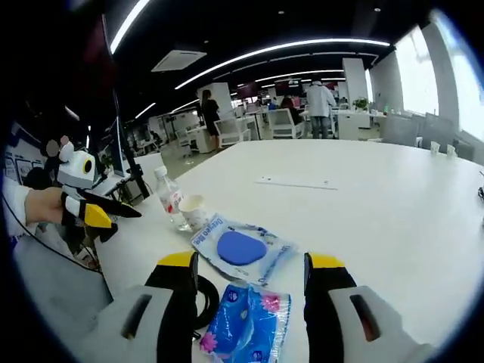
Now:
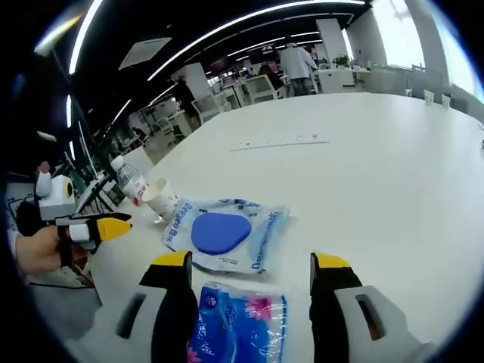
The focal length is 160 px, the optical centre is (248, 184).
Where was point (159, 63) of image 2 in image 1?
[190, 75]
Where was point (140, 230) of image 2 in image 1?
[162, 233]
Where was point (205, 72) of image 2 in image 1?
[230, 93]
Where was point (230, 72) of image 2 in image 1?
[254, 99]
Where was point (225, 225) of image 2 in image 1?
[249, 242]
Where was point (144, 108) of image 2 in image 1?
[165, 114]
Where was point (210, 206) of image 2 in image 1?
[238, 226]
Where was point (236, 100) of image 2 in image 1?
[255, 127]
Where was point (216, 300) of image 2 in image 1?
[237, 296]
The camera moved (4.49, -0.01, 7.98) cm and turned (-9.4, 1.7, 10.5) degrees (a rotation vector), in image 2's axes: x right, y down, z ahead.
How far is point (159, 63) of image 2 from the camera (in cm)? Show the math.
Same point in image 1: (190, 75)
Lens distortion: too large to triangulate
Depth by eye ≈ 319.8 cm
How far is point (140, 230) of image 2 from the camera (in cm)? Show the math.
Same point in image 1: (162, 233)
Lens distortion: too large to triangulate
Depth by eye ≈ 33.0 cm
